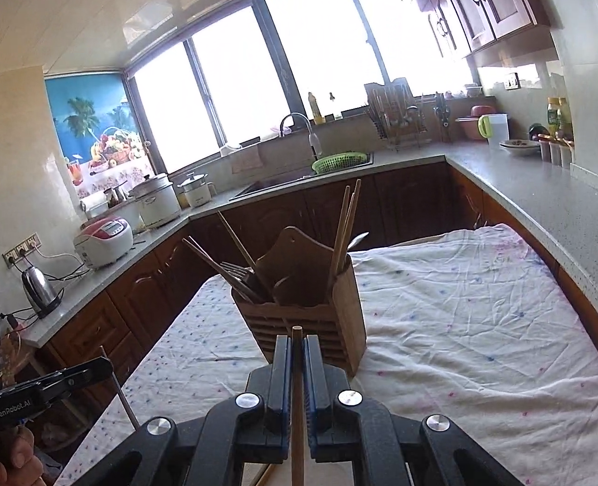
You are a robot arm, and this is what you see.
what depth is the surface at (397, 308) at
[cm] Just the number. 43
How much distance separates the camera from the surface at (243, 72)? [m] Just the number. 1.86
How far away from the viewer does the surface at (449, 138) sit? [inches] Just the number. 55
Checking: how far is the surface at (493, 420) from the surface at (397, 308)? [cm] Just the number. 24
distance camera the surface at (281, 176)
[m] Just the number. 1.85
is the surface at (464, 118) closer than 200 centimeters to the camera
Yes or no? yes
